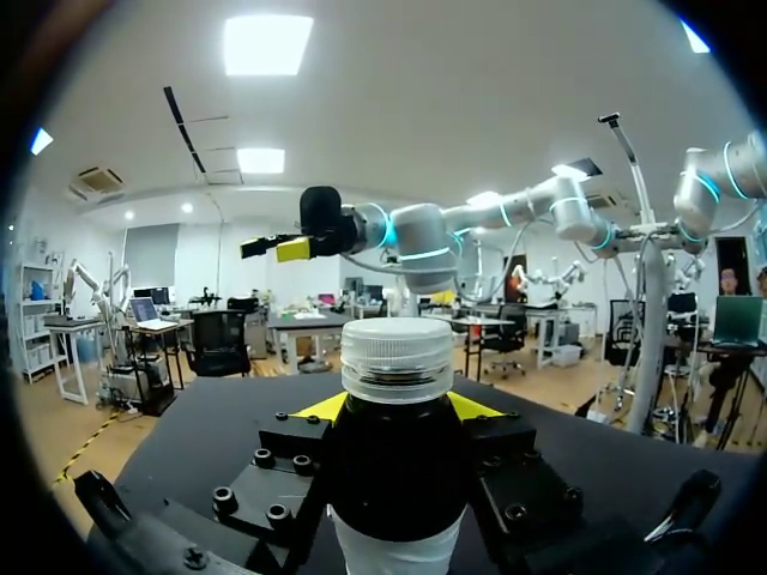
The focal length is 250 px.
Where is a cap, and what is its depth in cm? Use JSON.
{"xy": [396, 358], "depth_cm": 8.2}
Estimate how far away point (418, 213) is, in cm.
44.9
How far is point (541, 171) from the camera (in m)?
2.23
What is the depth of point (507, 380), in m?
2.94
